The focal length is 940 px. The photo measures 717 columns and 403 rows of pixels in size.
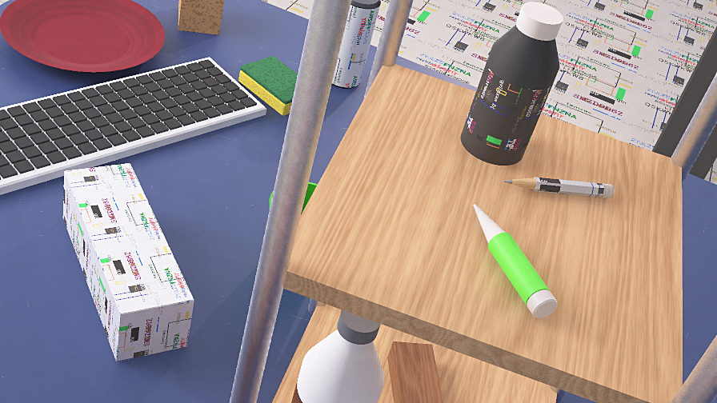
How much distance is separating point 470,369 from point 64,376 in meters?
0.388

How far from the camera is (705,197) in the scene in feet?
4.271

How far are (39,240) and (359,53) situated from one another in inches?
20.19

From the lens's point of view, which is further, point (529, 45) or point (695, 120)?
point (695, 120)

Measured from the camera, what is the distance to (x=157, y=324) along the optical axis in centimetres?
86.0

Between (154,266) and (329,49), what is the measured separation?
0.473m

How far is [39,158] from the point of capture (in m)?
1.037

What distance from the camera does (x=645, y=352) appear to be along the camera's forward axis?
1.912 feet

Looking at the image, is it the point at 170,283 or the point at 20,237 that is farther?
the point at 20,237

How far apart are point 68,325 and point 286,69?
20.22 inches

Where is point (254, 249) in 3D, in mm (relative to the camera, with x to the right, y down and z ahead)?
(-114, 53, 1025)

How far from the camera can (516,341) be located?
1.854 ft

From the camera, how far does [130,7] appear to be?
1.319 meters

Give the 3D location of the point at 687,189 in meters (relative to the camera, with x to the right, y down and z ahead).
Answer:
(0.458, -0.016, 1.306)

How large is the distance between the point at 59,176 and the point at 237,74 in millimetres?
325

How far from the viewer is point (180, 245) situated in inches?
39.60

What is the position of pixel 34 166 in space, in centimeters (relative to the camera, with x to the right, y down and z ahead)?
(-35.6, -3.8, 102.9)

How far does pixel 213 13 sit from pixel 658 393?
93.8 centimetres

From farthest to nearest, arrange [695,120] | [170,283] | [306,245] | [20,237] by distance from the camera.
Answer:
[20,237] > [170,283] > [695,120] > [306,245]

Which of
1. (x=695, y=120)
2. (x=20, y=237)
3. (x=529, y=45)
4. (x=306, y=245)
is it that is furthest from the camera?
(x=20, y=237)

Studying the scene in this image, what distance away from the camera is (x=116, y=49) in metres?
1.256

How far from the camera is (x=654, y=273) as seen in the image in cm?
64.5

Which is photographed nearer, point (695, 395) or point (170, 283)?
point (695, 395)
